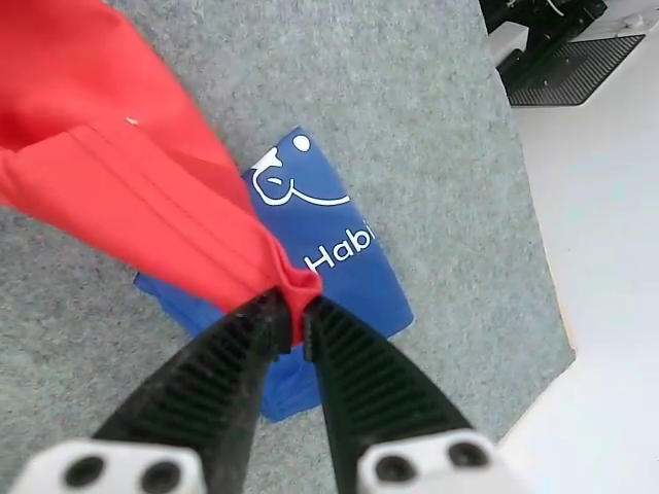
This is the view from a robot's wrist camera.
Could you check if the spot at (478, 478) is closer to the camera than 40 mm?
No

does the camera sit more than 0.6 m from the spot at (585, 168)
Yes

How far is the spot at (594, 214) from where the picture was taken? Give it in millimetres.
725 mm

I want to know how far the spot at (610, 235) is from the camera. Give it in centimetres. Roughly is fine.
68 cm

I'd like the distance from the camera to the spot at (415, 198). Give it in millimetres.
385 mm

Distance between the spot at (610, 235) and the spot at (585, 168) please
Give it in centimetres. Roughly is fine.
18 cm

